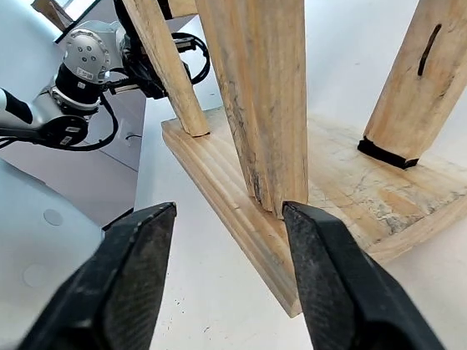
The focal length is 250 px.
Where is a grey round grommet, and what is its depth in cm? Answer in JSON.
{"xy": [51, 215], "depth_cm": 31.8}
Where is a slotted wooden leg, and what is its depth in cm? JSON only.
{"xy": [445, 42], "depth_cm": 11.4}
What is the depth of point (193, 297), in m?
0.25
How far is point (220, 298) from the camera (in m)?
0.23
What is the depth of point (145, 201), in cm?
40.6
